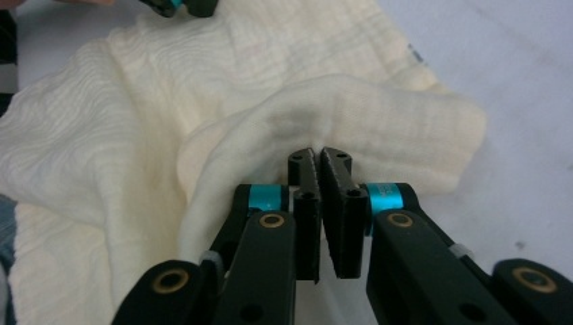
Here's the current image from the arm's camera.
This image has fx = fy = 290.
Input: quick check: the cloth seen at [134, 136] or the surface at [560, 161] closer to cam? Answer in a sentence.
Output: It looks like the surface at [560, 161] is nearer.
Input: Give me the difference in range between the surface at [65, 67] and the surface at [53, 241], the first being farther. A rough figure will do. Tell me briefly.
Output: Close to 0.04 m.
Input: Let me know the depth of the surface at [473, 75]. A rough figure will do. Answer in a sentence.
Output: That's 0.13 m.
Input: Could you estimate how far the surface at [526, 155] is from the camera? A rough figure will do. Tell me briefly.
Output: 0.11 m.
